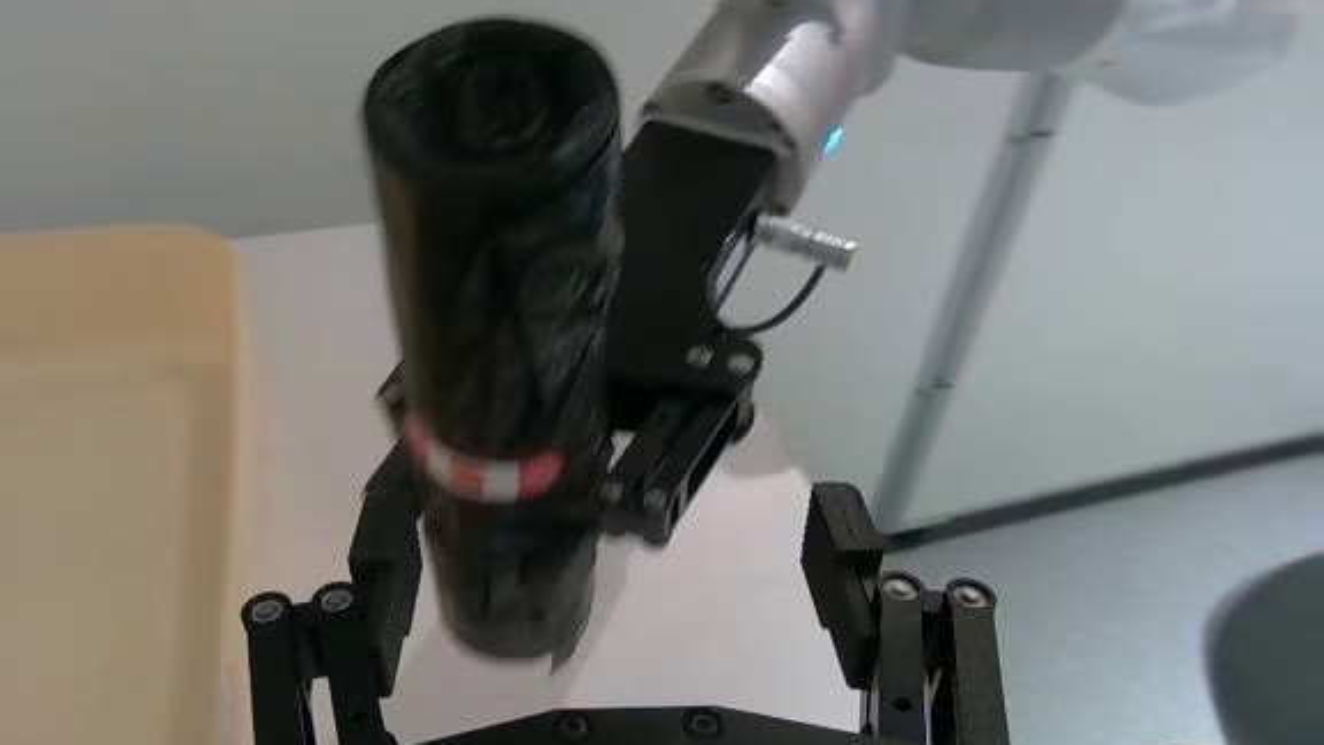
### Looking at the garbage bag, how wide is it, in cm? Round it.
3 cm.

### What is the depth value of the garbage bag?
A: 6 cm
B: 14 cm
C: 9 cm
B

